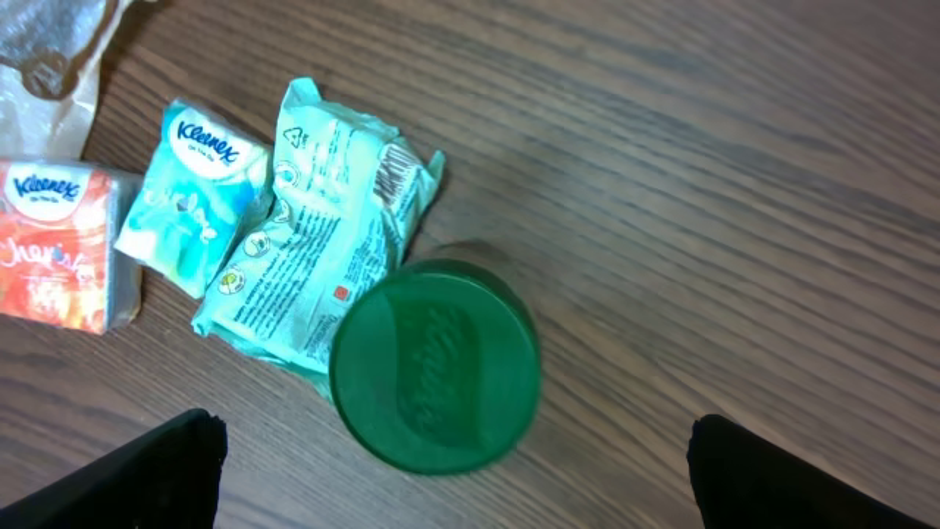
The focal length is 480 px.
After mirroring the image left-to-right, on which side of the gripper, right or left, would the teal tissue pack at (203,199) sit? Right
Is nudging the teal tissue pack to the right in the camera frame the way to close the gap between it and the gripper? Yes
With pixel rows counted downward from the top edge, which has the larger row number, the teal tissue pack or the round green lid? The round green lid
